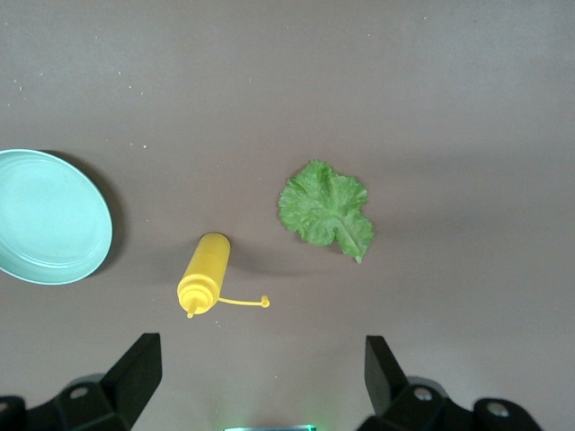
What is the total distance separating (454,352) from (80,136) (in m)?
0.683

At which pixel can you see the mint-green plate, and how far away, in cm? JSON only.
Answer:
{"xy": [49, 218], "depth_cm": 49.8}

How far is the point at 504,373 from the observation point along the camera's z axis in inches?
24.68

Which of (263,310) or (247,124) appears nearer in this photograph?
(247,124)

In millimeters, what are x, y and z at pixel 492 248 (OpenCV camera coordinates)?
(317, 49, 538)

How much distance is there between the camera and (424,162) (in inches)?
19.29

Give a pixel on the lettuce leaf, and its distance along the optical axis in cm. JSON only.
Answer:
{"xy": [325, 213], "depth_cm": 49.7}

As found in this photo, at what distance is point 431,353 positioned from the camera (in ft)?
1.986

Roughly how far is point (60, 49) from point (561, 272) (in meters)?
0.794

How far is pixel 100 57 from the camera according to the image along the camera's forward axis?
17.07 inches

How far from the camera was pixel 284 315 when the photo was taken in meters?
0.571

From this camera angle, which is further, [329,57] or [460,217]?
[460,217]

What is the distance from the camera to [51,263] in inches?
20.39

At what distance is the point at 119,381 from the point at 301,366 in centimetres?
54.3

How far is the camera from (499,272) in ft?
1.814

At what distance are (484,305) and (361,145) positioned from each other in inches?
13.68

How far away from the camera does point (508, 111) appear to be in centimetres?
46.9

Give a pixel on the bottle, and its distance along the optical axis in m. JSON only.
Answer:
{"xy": [205, 272], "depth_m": 0.398}

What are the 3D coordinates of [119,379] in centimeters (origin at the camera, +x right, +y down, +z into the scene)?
(-5.6, 5.4, 11.4)

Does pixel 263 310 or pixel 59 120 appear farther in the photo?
pixel 263 310
